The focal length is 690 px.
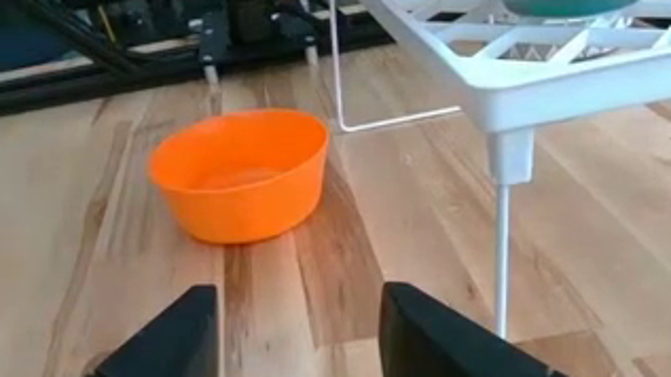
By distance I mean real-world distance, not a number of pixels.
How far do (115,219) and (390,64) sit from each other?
12.96 inches

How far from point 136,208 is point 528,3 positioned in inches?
12.92

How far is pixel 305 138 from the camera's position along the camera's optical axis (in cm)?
46.9

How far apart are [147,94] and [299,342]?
455mm

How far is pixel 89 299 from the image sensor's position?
1.293ft

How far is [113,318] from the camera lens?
1.230ft

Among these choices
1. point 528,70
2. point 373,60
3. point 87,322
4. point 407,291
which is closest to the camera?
point 407,291

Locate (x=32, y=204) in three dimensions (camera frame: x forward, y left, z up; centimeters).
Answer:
(51.8, 24.1, -1.3)

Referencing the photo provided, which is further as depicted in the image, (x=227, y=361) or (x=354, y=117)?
(x=354, y=117)

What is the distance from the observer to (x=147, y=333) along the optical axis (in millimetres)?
83

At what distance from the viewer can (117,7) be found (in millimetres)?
1129

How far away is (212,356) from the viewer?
0.091 m

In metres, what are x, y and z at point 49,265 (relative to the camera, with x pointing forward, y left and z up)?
(0.430, 0.189, -0.051)

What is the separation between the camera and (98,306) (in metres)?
0.386

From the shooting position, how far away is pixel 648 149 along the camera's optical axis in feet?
1.559

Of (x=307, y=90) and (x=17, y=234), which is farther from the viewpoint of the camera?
(x=307, y=90)

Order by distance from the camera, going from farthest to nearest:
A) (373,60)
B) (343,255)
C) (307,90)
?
(373,60)
(307,90)
(343,255)

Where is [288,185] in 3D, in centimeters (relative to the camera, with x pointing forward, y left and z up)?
(41.1, 2.9, 0.2)

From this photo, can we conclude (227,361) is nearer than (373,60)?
Yes

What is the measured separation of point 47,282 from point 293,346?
0.179 metres

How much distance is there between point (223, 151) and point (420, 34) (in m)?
0.281

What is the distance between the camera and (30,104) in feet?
2.380

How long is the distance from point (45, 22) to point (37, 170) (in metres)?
0.220
